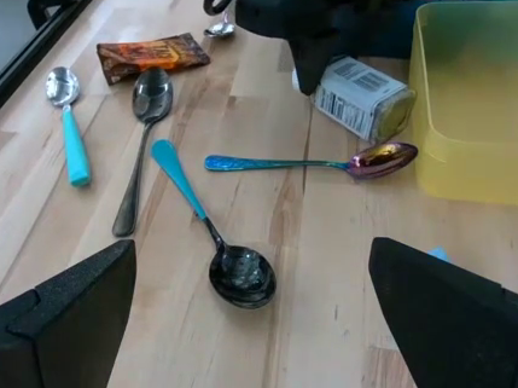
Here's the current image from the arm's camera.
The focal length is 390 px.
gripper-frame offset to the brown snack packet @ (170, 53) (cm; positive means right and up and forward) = [-7, 4, 40]
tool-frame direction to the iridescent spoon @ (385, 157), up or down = down
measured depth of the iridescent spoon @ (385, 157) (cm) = 31
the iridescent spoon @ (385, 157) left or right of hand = right
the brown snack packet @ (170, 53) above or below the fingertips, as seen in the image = above
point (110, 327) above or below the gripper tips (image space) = below
